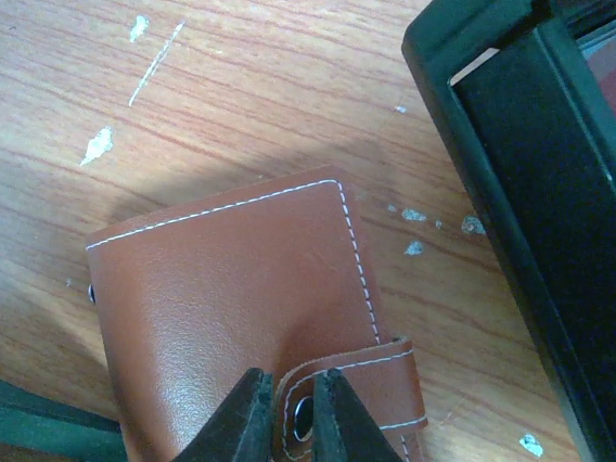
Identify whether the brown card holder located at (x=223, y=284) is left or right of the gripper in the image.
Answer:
Left for the brown card holder located at (x=223, y=284).
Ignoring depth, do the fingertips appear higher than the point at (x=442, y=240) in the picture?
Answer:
No.
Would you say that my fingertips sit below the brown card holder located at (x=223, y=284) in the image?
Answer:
Yes.
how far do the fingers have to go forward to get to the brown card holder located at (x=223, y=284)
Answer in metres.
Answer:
Around 0.028 metres to go.
